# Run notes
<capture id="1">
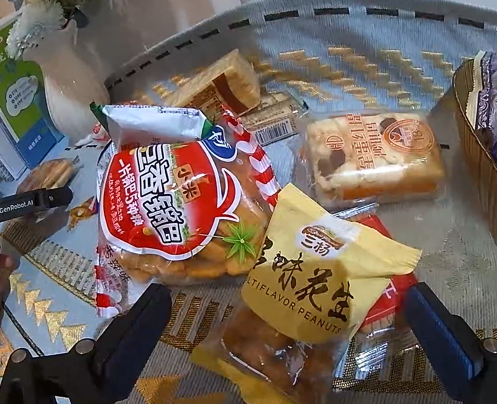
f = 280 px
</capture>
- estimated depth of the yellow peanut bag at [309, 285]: 9.3 cm.
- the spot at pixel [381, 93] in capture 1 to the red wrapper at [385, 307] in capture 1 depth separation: 10.3 cm.
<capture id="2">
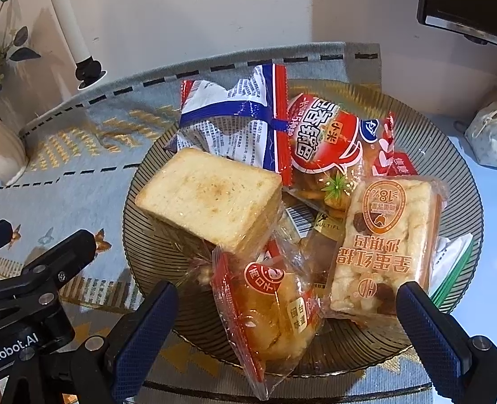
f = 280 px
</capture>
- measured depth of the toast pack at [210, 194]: 15.7 cm.
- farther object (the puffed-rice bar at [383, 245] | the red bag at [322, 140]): The red bag.
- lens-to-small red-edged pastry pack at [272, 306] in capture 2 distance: 11.4 cm.
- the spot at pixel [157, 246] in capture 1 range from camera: 12.9 cm.
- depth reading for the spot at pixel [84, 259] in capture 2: 13.3 cm.
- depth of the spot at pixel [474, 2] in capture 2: 12.8 cm.
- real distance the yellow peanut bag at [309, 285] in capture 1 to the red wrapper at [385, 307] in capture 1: 4.2 cm.
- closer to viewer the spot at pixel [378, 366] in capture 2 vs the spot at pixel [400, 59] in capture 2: The spot at pixel [378, 366] in capture 2.
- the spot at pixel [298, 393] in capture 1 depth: 8.8 cm.
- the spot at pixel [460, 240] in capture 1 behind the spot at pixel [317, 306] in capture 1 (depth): 3.3 cm.
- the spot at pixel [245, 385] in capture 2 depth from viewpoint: 17.0 cm.
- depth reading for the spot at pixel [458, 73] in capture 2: 27.3 cm.
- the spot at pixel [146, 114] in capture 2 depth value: 31.9 cm.
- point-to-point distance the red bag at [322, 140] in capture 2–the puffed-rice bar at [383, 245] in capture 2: 8.6 cm.
